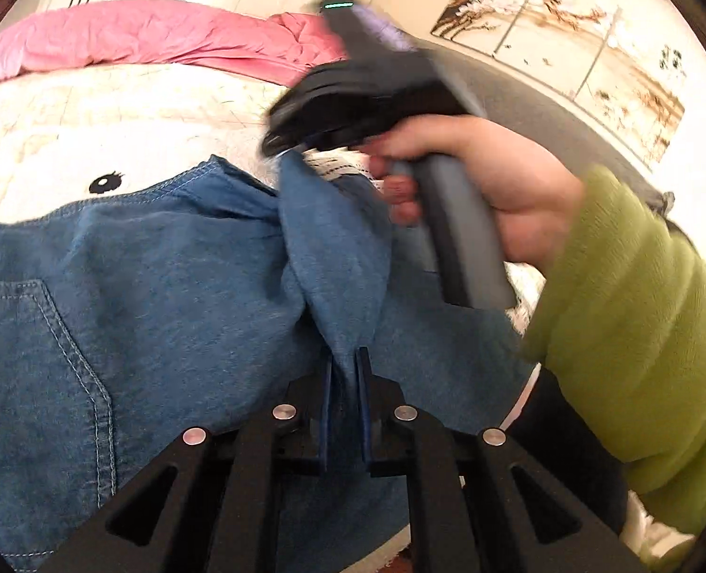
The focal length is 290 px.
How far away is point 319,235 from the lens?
0.485ft

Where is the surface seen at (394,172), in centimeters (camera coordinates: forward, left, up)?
(15.3, -2.4, 6.4)

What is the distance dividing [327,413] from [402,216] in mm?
114

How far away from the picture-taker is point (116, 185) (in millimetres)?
140

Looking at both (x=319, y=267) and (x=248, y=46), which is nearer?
(x=319, y=267)

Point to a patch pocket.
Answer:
(40, 352)

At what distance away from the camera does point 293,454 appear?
0.064m

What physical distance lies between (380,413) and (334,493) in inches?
1.55

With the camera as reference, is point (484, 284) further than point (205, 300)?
Yes

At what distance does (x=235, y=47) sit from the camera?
51.6cm

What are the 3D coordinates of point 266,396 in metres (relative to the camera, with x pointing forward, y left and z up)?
(0.095, 0.031, -0.039)

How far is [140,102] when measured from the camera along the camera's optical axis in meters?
0.231

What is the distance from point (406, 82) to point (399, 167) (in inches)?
2.05

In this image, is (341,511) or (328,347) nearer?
(341,511)

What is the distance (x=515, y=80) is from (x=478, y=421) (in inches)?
70.63

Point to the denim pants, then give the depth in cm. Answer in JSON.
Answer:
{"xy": [158, 276], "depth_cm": 9.4}

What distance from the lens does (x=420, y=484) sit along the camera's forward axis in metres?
0.050

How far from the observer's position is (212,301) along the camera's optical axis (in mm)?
103

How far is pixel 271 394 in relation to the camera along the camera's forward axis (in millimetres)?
97
